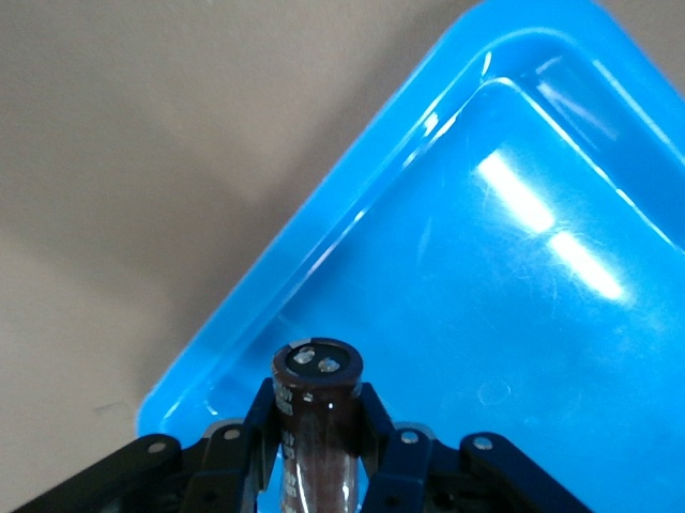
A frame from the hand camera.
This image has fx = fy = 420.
> Say the depth of the electrolytic capacitor at pixel 317,398.
~5.0 inches.
> Depth ordering question: the spot at 391,191 in front of the spot at 607,448 relative to the camera? (yes/no)
Yes.
> Check whether the distance from the camera to the spot at 341,16 exceeds 3 inches. (yes/no)
Yes.
> Please report the distance between the lens and the spot at 252,439.
~4.6 inches.
> Estimate the distance that separates the electrolytic capacitor at pixel 317,398 and the spot at 341,16.
~5.5 inches.
> Please determine whether the spot at 623,231 is closer to the camera than the spot at 120,369. (yes/no)
Yes.
> Estimate the distance between the camera and the spot at 349,488.
~5.5 inches.
